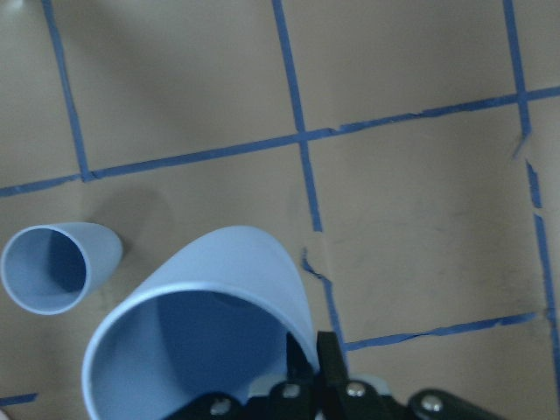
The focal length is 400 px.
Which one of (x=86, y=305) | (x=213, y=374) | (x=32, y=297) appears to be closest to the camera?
(x=213, y=374)

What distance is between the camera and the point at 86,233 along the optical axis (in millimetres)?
375

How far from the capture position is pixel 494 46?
1.378 feet

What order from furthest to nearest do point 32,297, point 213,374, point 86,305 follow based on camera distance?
1. point 86,305
2. point 32,297
3. point 213,374

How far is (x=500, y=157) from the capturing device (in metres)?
0.429

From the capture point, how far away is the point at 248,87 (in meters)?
0.429

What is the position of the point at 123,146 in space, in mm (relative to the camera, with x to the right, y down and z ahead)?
(-175, -66, 438)

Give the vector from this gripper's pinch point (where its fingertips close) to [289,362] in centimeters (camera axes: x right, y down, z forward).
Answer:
(-1.0, -0.9, -2.8)

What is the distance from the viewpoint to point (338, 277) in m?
0.445

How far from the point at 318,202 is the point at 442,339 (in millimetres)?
206

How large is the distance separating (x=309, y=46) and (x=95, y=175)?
0.269m

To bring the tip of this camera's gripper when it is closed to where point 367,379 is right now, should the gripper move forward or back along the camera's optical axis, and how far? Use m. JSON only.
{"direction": "back", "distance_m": 0.039}

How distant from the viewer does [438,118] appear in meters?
0.428

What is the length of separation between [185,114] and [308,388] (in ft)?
1.215

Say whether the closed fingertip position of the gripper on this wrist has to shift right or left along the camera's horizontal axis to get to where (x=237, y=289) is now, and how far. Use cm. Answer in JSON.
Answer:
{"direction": "left", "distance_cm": 2.6}

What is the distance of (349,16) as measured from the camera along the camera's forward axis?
0.421m

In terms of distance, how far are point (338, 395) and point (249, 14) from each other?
40.4 cm

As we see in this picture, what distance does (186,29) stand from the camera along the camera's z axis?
16.76 inches

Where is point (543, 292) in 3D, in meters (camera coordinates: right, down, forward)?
(0.283, 0.093, 0.440)

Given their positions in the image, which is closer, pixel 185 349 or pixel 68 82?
pixel 185 349

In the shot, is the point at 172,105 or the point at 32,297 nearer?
the point at 32,297

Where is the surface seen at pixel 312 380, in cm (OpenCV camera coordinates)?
(0.8, 5.2, 12.3)

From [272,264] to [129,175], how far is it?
1.059 ft

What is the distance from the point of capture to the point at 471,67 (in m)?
0.422

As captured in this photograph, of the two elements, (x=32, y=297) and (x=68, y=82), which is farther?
(x=68, y=82)

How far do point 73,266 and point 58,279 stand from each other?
2.7 cm

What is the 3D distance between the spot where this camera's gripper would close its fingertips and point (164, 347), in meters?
0.068
